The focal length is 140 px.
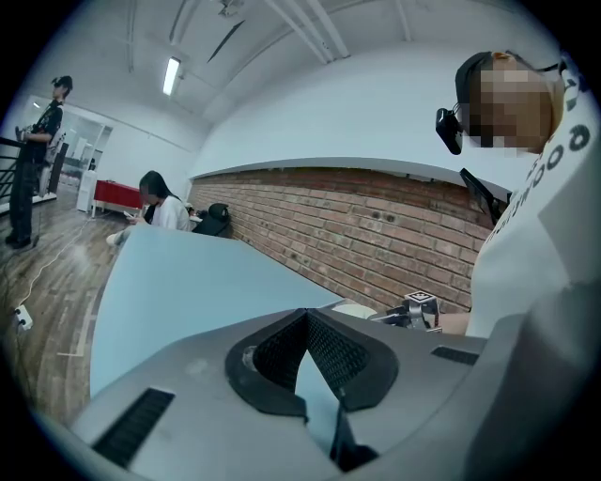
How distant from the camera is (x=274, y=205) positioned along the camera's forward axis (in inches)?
41.95

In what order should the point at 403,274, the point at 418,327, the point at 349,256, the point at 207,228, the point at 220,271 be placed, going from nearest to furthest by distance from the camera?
the point at 418,327, the point at 220,271, the point at 403,274, the point at 349,256, the point at 207,228

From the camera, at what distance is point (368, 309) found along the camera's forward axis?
532 mm

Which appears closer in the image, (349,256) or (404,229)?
(404,229)

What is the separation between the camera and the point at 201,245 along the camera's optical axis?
683 millimetres

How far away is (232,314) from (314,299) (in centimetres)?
34.6

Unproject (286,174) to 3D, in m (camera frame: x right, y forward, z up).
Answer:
(-0.130, 1.053, 0.519)

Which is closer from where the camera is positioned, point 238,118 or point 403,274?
point 403,274

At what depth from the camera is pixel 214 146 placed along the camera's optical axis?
2087 mm

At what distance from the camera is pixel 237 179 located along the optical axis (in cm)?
151.6

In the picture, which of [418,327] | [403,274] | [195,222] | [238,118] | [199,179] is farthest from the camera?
[199,179]

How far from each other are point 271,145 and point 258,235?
29.38 inches

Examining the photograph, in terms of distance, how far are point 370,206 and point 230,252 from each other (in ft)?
2.68

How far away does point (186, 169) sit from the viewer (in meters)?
2.74

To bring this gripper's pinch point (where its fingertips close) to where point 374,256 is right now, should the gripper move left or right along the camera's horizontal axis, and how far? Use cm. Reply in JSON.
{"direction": "right", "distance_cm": 33.0}

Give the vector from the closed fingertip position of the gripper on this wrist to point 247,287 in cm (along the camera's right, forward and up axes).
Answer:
(-20.4, 35.5, -11.5)

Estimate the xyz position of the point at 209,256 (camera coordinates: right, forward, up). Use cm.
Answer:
(-44.5, 60.2, -7.6)

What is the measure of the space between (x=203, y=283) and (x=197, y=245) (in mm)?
396

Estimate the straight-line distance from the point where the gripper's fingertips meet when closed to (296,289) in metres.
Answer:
0.52

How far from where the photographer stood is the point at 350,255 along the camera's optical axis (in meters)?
0.70

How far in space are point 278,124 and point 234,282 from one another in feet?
4.23

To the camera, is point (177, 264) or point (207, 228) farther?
point (207, 228)

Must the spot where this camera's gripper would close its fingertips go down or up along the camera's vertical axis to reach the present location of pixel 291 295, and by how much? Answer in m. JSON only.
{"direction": "down", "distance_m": 0.164}

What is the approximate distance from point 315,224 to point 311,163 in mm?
387

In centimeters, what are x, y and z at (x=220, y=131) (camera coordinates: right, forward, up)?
(-166.7, 218.5, 219.0)

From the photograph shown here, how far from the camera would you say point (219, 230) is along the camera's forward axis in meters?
1.20

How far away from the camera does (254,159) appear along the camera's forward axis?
3.640 feet
